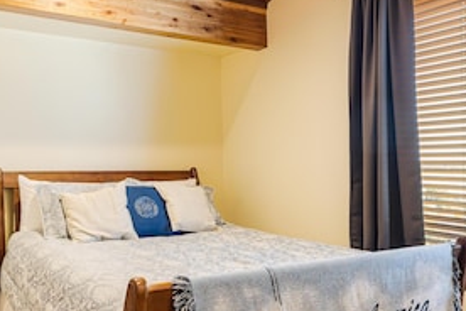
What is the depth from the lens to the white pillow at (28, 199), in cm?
335.5
